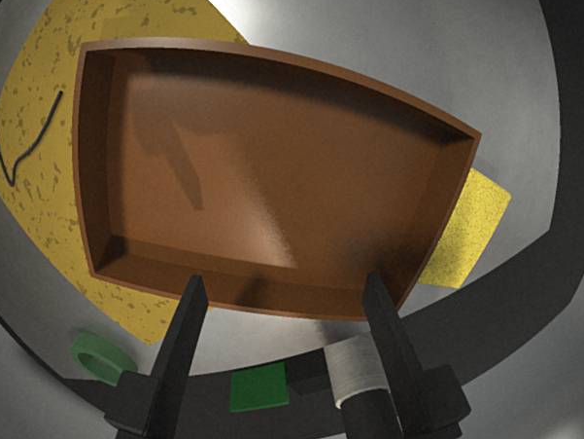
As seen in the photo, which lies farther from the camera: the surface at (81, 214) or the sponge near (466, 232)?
The sponge near (466, 232) is the more distant one.
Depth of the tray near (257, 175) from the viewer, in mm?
Roughly 155 millimetres.
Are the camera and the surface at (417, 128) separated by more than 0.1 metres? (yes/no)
yes
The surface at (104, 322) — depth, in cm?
That's 21.3 centimetres.
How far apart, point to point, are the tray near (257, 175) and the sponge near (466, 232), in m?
Roughly 0.167 metres.
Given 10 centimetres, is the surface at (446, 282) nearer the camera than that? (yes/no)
no
